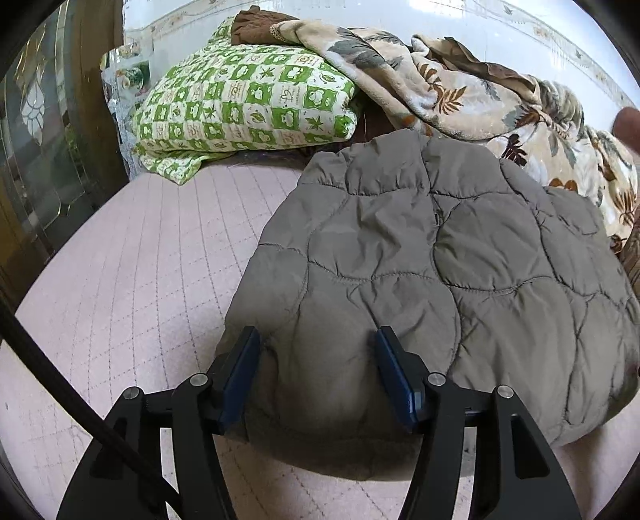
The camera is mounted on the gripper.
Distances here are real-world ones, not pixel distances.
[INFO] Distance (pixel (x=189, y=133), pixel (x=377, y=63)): 13.7 in
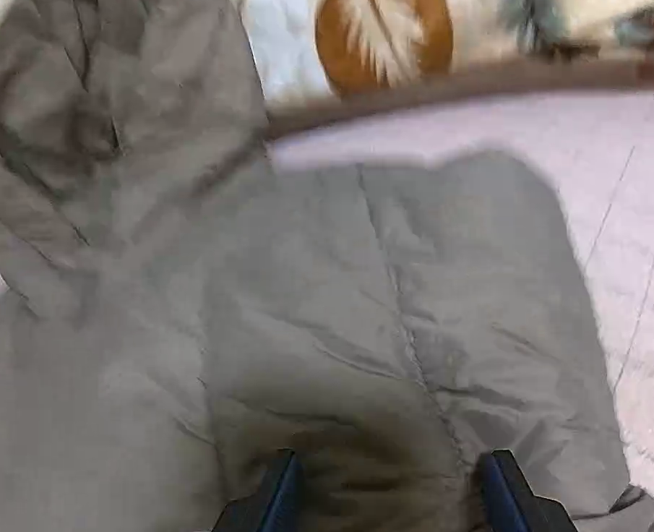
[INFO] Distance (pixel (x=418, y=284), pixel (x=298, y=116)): 10.5 in
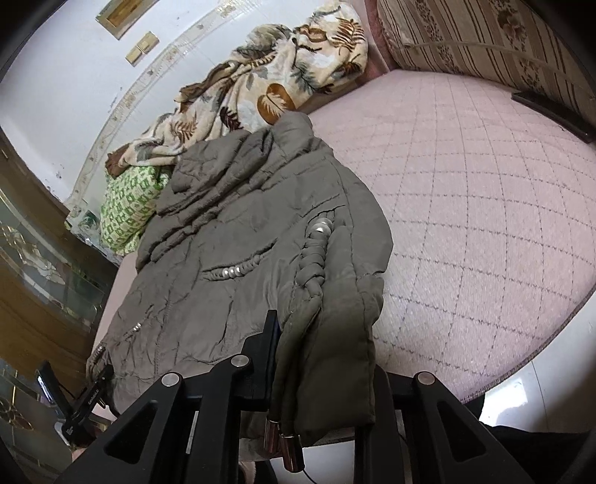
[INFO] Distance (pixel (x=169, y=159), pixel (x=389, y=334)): 30.6 in
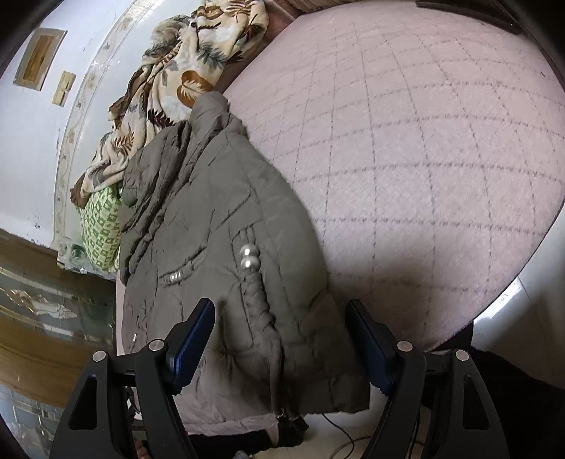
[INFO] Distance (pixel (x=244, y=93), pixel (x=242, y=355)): 17.0 in
